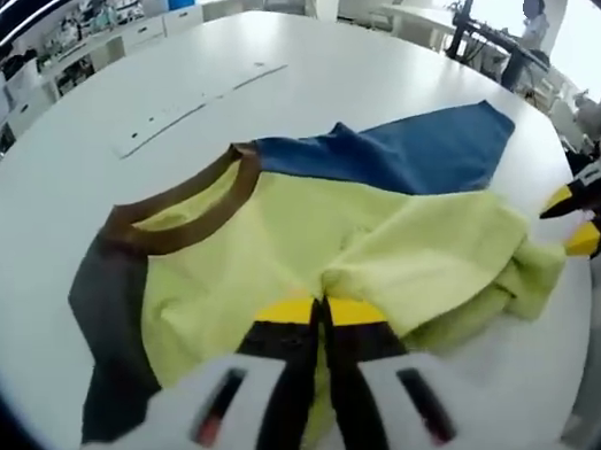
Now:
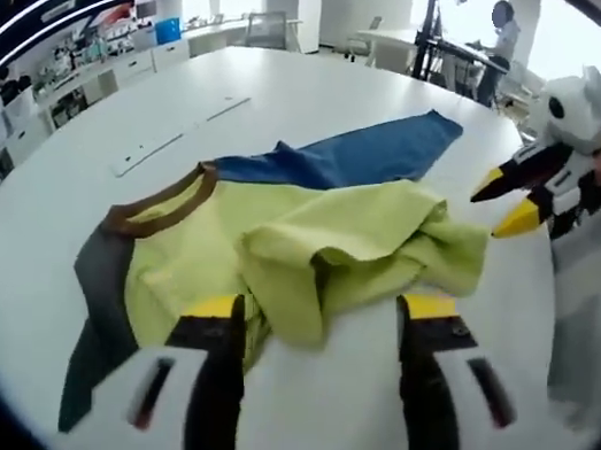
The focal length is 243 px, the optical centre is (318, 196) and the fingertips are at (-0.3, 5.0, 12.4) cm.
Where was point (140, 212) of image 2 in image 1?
[154, 215]
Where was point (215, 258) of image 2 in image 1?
[264, 287]
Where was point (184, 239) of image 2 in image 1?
[218, 259]
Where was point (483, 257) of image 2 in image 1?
[555, 284]
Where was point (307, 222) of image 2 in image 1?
[401, 242]
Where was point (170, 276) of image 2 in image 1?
[202, 313]
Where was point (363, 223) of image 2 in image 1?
[460, 245]
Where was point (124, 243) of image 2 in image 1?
[133, 261]
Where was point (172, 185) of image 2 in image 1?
[197, 175]
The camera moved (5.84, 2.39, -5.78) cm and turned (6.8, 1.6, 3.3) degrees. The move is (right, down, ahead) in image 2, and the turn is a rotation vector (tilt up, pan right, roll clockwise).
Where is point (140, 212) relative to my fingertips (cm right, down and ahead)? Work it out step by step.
Same point in image 1: (154, 215)
Lens distortion: large, but it has little effect on this depth
With the camera's turn undone = (154, 215) rotated by (-6.8, -1.6, -3.3) degrees = (143, 255)
Shift in y = 255 − 212 = 43 px
Pixels from centre = 255 − 196 = 59 px
Depth = (focal length × move down − pixels from centre × move ahead) ÷ shift = (243 × 2.39 − 59 × (-5.78)) ÷ 43 = (580.77 − (-341.02)) ÷ 43 = 921.79 ÷ 43 = 21.4 cm
Right of the camera ≈ -19.5 cm
Down from the camera ≈ 1.8 cm
From the fingertips = (right, down, depth) − fingertips = (-19.5, 1.8, 21.4) − (-0.3, 5.0, 12.4) = (-19.2, -3.2, 9.0) cm
Between the fingers? no
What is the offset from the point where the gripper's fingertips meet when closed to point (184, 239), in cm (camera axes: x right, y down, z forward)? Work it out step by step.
Same point in image 1: (218, 259)
Lens distortion: large, but it has little effect on this depth
With the camera's turn undone = (218, 259) rotated by (-6.8, -1.6, -3.3) degrees = (211, 298)
Shift in y = 298 − 239 = 59 px
Pixels from centre = 298 − 196 = 102 px
Depth = (focal length × move down − pixels from centre × move ahead) ÷ shift = (243 × 2.39 − 102 × (-5.78)) ÷ 59 = (580.77 − (-589.56)) ÷ 59 = 1170.33 ÷ 59 = 19.8 cm
Right of the camera ≈ -12.4 cm
Down from the camera ≈ 4.0 cm
From the fingertips = (right, down, depth) − fingertips = (-12.4, 4.0, 19.8) − (-0.3, 5.0, 12.4) = (-12.1, -1.0, 7.4) cm
Between the fingers? no
